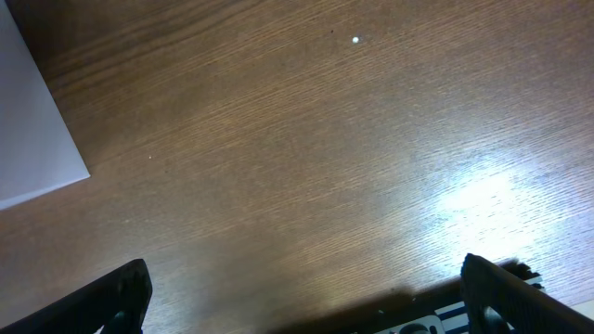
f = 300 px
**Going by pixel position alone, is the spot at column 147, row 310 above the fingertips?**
No.

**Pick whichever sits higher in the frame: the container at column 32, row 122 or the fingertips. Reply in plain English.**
The container at column 32, row 122 is higher in the frame.

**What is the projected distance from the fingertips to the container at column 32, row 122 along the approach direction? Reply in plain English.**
Ignoring sideways offset, the container at column 32, row 122 is ahead of the fingertips along the gripper's pointing direction by 16.9 centimeters.

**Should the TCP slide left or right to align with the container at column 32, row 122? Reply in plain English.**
Relative to the gripper, the container at column 32, row 122 is on the left.

